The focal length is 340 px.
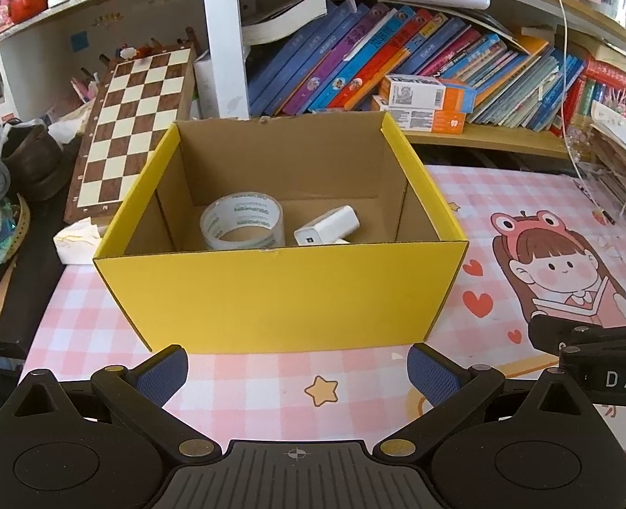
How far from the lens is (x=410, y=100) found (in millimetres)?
457

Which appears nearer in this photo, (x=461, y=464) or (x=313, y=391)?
(x=461, y=464)

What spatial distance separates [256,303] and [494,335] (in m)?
0.221

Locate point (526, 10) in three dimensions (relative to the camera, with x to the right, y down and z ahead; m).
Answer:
(0.475, -0.538, 0.502)

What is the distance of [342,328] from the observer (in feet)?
0.811

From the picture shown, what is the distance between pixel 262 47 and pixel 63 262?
0.412 meters

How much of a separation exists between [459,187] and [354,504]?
48.4 centimetres

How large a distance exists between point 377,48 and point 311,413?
1.608 ft

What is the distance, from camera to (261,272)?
198mm

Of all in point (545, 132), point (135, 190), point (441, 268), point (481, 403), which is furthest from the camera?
point (545, 132)

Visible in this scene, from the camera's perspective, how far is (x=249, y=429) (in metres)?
0.226

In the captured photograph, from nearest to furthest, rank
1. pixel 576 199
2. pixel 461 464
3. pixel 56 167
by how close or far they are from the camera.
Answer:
pixel 461 464 < pixel 56 167 < pixel 576 199

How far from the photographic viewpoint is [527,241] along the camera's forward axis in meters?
0.379

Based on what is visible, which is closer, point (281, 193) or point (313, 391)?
point (313, 391)

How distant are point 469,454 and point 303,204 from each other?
1.234ft

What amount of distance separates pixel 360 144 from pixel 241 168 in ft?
0.450

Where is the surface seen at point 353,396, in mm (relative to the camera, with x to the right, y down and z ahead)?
(32, 108, 247)

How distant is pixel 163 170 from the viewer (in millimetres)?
298

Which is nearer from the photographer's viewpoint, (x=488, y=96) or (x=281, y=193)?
(x=281, y=193)

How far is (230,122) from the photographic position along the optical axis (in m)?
0.338

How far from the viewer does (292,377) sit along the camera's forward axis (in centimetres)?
25.8

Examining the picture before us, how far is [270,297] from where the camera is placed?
8.47 inches

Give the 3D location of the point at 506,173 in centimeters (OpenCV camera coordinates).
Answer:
(32.4, -13.6, 49.7)
